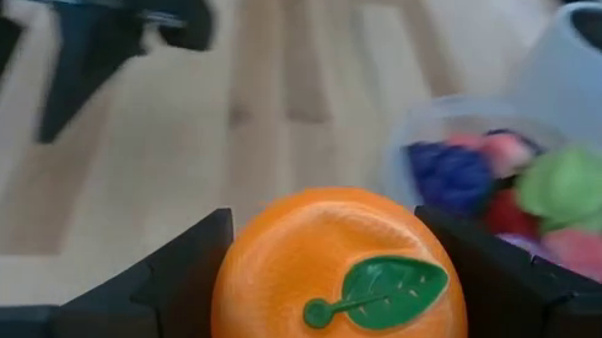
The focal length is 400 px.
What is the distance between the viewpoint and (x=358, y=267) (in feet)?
0.251

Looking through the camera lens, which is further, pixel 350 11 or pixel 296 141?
pixel 350 11

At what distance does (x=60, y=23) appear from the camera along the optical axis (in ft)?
0.616

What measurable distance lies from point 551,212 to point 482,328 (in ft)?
0.576

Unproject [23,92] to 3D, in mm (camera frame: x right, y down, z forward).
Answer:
(-206, -56, 285)

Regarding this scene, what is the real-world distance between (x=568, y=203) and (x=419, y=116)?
96mm

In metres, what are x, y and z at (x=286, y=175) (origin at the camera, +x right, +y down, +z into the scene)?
(-0.010, 0.004, 0.276)

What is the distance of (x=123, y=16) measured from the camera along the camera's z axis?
0.634 ft

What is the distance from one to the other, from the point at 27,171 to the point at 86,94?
0.272 feet

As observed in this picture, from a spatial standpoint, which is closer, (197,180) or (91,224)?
(91,224)

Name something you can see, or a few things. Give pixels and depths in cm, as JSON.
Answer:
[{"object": "orange toy fruit", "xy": [340, 286], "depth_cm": 7.6}, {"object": "tub", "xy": [508, 196], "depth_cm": 24.3}]

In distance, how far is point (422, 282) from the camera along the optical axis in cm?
7.5

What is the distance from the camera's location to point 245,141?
28.8 cm

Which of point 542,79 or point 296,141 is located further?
point 542,79

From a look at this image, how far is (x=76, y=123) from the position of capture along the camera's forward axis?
0.903 ft

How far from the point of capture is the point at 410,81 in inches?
14.12

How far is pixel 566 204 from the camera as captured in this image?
21.7 cm

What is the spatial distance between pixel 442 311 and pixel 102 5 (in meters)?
0.194
